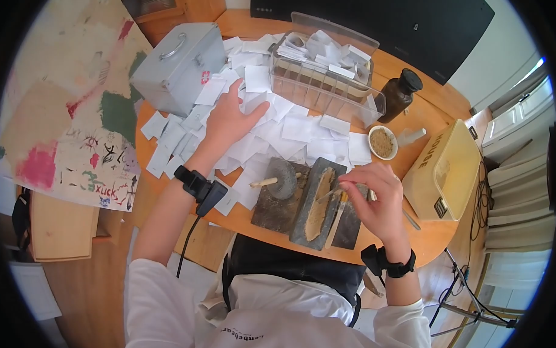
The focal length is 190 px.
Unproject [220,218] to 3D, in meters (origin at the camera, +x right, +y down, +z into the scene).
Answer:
(-0.126, 0.100, 0.391)

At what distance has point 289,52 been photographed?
390 millimetres

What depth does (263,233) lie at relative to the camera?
392 mm

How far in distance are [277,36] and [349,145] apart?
43.4 cm

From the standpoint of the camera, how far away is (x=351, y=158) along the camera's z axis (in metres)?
0.425

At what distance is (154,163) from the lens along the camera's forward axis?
412 mm

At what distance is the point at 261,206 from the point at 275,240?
8.9cm

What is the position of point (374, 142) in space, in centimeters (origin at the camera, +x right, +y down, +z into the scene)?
(24.6, -7.9, 42.4)

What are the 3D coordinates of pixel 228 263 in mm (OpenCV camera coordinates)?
(-151, 274, 513)

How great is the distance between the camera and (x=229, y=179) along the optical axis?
0.412 metres

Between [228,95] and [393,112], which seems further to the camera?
[393,112]

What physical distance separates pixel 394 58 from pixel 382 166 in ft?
3.438

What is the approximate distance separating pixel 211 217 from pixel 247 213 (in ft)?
0.276

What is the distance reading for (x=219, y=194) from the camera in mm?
317

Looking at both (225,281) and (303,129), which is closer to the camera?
(303,129)

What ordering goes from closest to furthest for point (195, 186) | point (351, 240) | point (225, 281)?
point (195, 186) → point (351, 240) → point (225, 281)

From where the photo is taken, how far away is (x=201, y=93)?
432 millimetres

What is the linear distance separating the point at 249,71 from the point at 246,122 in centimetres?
21.1

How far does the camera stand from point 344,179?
0.798 ft

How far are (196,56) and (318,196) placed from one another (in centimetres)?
41.5

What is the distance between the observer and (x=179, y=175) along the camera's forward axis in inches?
10.20

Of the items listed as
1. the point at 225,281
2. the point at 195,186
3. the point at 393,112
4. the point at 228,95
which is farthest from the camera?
the point at 225,281
